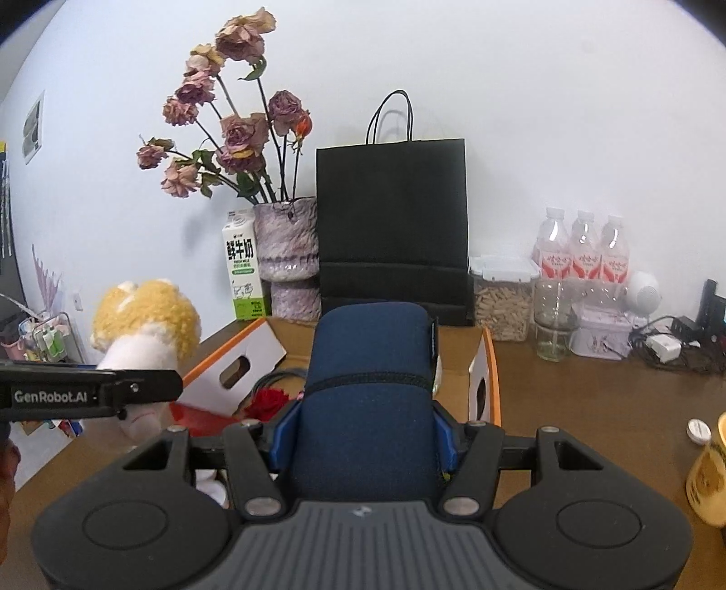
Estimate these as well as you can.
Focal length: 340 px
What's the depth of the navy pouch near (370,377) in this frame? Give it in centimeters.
Around 12.5 cm
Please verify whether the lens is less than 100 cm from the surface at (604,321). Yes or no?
Yes
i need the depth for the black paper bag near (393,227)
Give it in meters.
Around 0.521 m
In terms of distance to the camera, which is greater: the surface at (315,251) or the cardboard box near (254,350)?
The surface at (315,251)
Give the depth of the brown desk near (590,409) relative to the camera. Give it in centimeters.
Around 34.9 cm
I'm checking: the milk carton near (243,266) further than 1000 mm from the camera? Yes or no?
No
